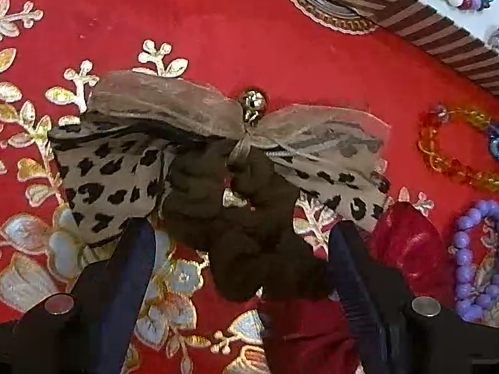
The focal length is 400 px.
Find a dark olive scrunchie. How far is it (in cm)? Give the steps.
Pixel: (253, 247)
Endpoints: (209, 144), (260, 287)
Size in pixels = sqrt((260 - 209)^2 + (287 - 144)^2) = 152 px
Physical size ≈ 5.2 cm
Depth = focal length * physical size / size in pixels = 400 * 5.2 / 152 = 13.7 cm
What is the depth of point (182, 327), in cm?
15.1
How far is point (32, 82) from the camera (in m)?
0.148
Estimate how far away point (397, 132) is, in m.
0.187
